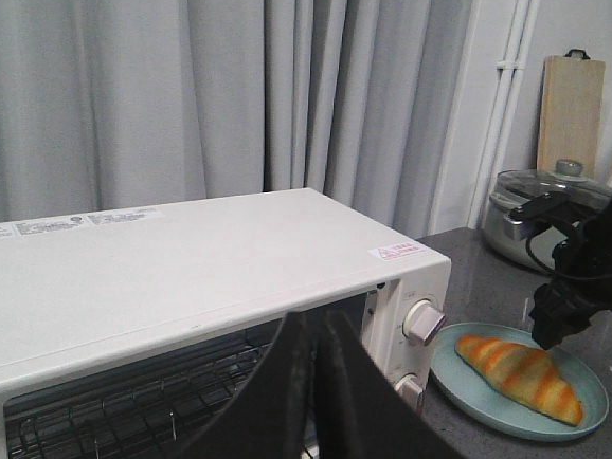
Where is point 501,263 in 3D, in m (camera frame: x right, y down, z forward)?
(0.342, 0.060, 0.915)

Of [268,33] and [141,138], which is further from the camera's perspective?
[268,33]

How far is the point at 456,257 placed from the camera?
922mm

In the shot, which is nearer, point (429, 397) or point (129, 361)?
point (129, 361)

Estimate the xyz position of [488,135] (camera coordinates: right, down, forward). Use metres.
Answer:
(0.382, -0.196, 1.077)

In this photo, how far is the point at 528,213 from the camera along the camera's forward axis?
0.501m

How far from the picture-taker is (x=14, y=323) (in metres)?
0.294

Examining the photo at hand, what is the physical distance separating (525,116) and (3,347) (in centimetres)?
111.9

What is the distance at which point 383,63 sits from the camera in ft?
2.774

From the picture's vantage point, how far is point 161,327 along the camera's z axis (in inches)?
11.95

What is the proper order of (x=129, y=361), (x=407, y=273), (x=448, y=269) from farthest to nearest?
(x=448, y=269), (x=407, y=273), (x=129, y=361)

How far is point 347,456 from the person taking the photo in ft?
0.213

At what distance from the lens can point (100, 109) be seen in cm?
61.0

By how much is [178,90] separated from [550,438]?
54.6 cm

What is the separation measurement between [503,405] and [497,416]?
22 millimetres

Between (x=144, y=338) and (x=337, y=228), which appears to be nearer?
(x=144, y=338)

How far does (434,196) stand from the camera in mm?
1061

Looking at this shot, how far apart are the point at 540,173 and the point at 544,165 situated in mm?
217

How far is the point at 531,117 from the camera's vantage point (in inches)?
45.49

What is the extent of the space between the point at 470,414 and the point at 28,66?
0.571 meters

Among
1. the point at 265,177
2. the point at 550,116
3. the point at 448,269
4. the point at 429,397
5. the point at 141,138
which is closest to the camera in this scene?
the point at 448,269

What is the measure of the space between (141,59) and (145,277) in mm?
331

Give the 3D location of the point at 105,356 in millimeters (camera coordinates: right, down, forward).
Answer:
(-103, 65, 276)
